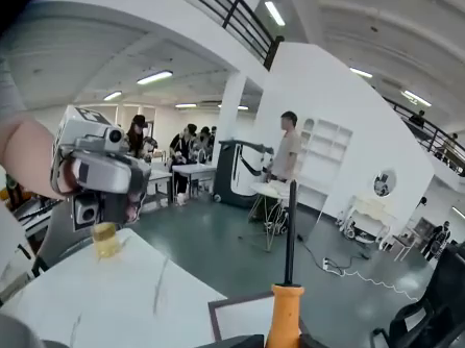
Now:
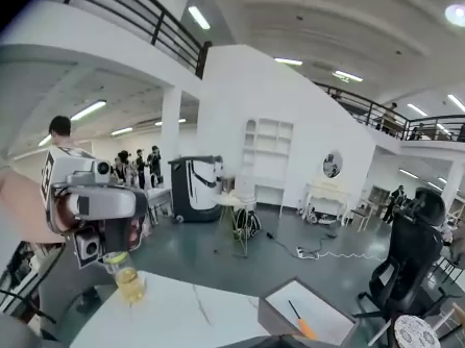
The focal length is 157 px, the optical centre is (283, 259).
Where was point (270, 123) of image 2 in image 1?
[329, 126]
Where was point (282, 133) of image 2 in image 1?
[339, 139]
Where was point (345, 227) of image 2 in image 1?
[382, 252]
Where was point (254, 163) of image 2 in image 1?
[304, 162]
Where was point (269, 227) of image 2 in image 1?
[302, 230]
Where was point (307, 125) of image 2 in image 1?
[366, 135]
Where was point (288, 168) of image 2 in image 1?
[338, 175]
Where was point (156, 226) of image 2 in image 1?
[194, 199]
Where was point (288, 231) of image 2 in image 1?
[320, 239]
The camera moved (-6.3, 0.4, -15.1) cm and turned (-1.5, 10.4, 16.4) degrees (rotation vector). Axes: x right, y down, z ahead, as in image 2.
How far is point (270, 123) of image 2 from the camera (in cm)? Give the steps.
Match in image 1: (329, 126)
Lens distortion: too large to triangulate
Depth ≈ 252.4 cm
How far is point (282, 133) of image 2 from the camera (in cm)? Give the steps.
Match in image 1: (339, 139)
Lens distortion: too large to triangulate
Depth ≈ 265.8 cm
